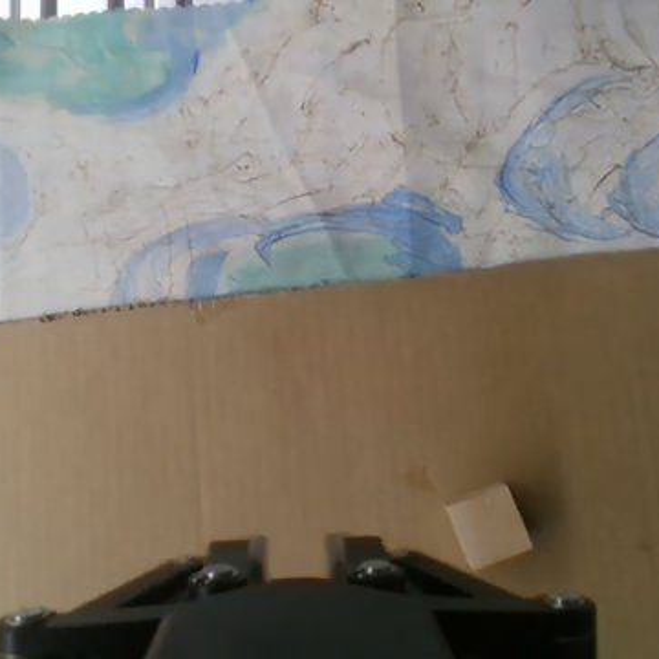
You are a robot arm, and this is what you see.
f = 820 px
1. If a printed copy of the photo were rotated by 180 degrees once, where would the block near <486, 518> be, right or left?
left
2. Does the left half of the photo contain more or less of the block near <486, 518> than the right half?
less
3. The cardboard near <26, 456> would fall on which page of a book spread, left or right, if the image is printed as-is?
left
